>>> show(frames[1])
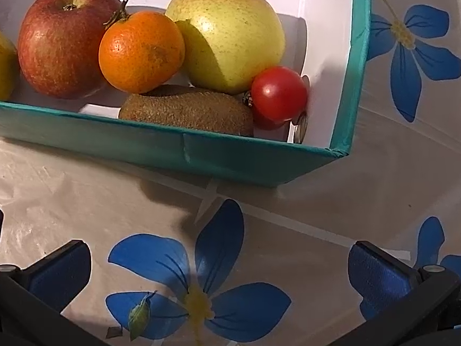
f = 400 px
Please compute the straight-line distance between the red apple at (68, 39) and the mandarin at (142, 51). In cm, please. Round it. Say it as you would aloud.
four centimetres

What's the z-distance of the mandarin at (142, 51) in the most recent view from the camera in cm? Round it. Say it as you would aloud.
seventeen centimetres

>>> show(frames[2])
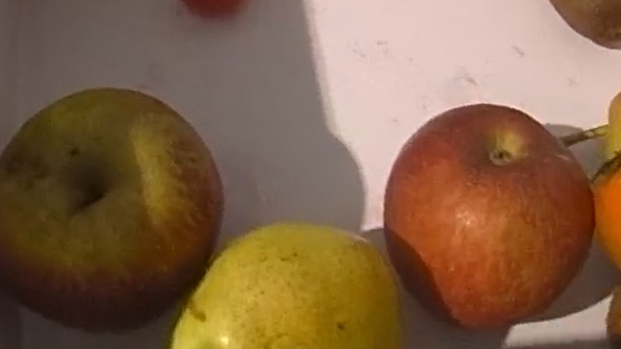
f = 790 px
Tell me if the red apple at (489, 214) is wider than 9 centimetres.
no

